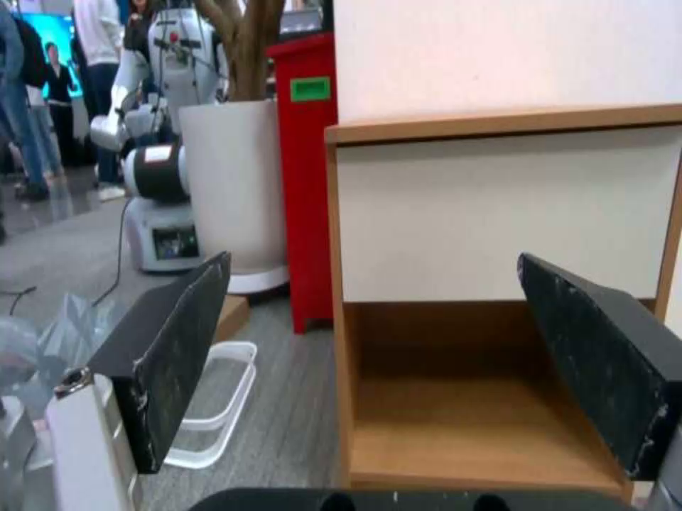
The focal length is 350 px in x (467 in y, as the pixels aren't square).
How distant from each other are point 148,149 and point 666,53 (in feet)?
4.722

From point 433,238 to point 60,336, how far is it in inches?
25.34

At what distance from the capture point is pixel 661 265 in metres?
0.385

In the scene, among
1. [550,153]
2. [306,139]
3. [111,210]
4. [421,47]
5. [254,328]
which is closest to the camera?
[550,153]

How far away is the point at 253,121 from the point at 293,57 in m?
0.202

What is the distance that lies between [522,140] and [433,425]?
14.56 inches

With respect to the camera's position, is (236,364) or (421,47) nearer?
(421,47)

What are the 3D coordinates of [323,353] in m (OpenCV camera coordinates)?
(-0.045, 0.190, 0.892)

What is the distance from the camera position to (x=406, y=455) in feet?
1.736

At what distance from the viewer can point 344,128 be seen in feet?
1.260

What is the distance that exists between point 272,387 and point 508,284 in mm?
567

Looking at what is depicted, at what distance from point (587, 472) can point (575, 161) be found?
339mm

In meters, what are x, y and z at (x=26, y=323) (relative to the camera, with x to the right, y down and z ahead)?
(-0.650, 0.107, 0.716)

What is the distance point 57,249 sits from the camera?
1.868 metres

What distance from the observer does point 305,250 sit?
3.059 ft

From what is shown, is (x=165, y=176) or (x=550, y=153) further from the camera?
(x=165, y=176)

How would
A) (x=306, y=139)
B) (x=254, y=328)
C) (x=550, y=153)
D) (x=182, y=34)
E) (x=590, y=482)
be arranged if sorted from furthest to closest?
(x=182, y=34) → (x=254, y=328) → (x=306, y=139) → (x=590, y=482) → (x=550, y=153)

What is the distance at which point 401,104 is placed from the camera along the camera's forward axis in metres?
0.684

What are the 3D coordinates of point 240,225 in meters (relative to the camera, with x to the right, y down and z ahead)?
(-0.300, -0.065, 1.039)

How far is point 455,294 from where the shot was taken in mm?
425

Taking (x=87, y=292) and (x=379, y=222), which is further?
(x=87, y=292)

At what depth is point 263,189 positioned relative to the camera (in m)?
1.021

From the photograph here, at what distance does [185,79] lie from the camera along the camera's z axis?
5.114 feet
